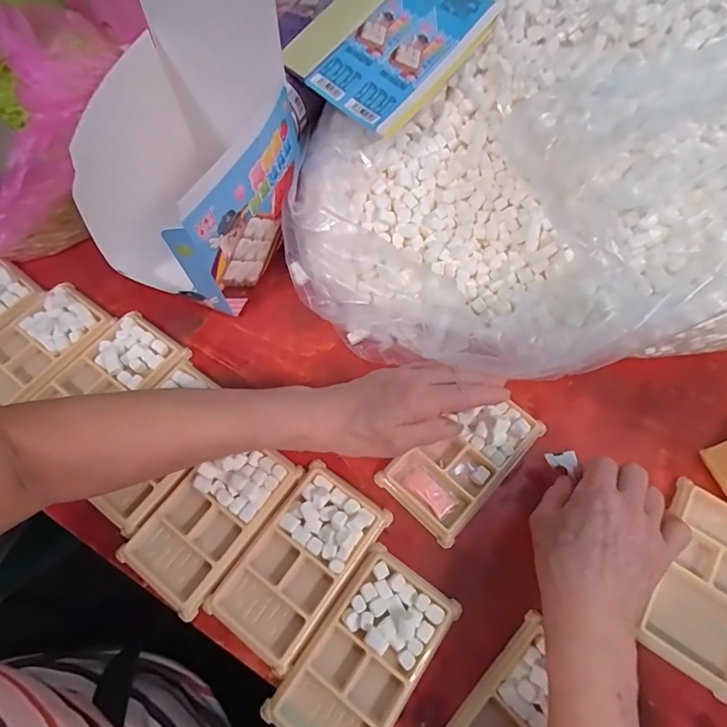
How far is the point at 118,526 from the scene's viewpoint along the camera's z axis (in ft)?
1.26

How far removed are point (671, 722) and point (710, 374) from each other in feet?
0.94

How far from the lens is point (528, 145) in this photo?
436 millimetres

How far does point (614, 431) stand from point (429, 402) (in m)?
0.20

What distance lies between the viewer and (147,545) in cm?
38.2

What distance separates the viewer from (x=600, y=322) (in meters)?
0.36

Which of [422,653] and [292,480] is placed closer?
[422,653]

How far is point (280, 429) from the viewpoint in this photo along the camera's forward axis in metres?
0.34

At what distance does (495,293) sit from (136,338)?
33.6cm

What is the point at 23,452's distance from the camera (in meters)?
0.29

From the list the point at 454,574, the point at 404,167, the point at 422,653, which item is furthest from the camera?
the point at 404,167

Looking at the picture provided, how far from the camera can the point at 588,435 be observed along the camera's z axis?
0.43 meters

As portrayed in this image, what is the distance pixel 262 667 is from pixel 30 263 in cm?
45.2

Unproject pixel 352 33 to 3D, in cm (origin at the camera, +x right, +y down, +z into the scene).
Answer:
(-1.0, -30.4, 44.0)

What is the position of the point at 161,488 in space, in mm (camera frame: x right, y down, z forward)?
(-166, 103, 391)

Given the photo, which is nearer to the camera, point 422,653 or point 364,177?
point 422,653

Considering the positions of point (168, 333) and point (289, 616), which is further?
point (168, 333)

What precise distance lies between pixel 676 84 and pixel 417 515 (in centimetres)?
40.3

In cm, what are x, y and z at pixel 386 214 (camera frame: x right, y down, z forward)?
(2.1, -14.0, 44.8)

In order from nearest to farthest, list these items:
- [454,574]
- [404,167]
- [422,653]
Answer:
[422,653] < [454,574] < [404,167]

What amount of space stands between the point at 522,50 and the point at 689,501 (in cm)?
42.6

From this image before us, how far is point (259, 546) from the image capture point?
37.8 centimetres

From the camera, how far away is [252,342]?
18.19 inches
